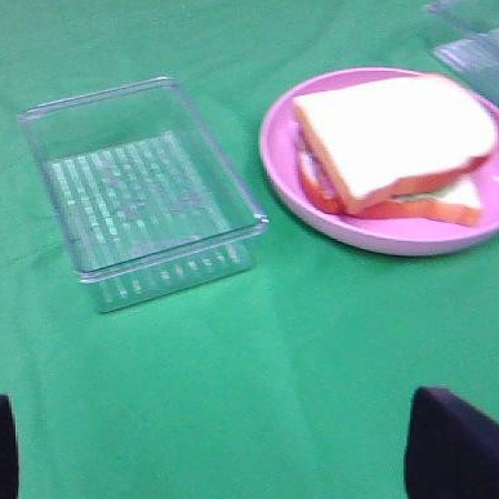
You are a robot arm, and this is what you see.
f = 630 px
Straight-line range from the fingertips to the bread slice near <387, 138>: 41 cm.
